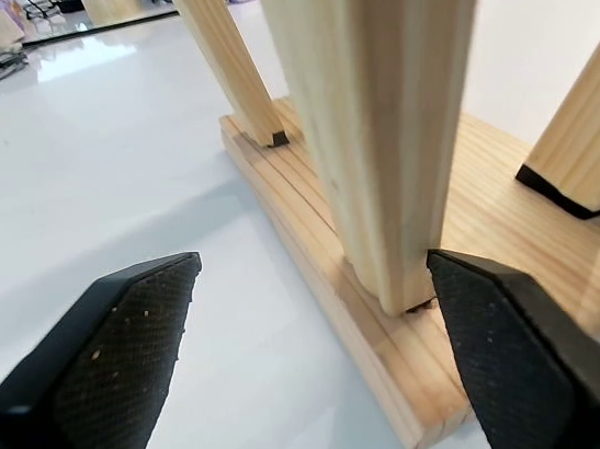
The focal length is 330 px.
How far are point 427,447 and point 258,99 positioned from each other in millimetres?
192

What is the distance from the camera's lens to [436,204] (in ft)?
0.288

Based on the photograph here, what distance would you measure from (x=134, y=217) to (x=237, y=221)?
7.0 cm

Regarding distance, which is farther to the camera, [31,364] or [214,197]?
[214,197]

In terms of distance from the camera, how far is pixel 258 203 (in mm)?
209

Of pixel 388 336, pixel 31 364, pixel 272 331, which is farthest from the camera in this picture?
pixel 272 331

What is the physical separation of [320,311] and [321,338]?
0.049 ft

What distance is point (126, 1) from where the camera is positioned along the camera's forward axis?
70.3 centimetres

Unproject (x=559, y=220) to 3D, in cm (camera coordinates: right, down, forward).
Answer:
(11.4, -0.2, 14.6)

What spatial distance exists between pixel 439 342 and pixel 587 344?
59mm

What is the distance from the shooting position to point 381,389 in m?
0.111

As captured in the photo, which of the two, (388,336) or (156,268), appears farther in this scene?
(388,336)

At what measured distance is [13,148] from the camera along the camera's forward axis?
1.037 ft

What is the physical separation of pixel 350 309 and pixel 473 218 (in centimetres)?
6.7

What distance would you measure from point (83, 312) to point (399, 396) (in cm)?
8.9

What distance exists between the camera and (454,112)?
71mm

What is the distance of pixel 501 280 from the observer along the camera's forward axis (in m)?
0.064

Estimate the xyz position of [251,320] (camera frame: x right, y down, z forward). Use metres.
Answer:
(-0.021, 0.042, 0.144)

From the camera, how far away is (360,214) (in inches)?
3.54

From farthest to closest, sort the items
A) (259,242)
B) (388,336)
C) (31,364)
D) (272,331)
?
(259,242) → (272,331) → (388,336) → (31,364)

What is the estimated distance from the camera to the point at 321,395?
11.8 centimetres

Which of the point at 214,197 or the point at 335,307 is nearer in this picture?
the point at 335,307

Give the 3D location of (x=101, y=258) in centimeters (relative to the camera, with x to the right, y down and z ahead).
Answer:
(-11.1, 2.0, 18.7)
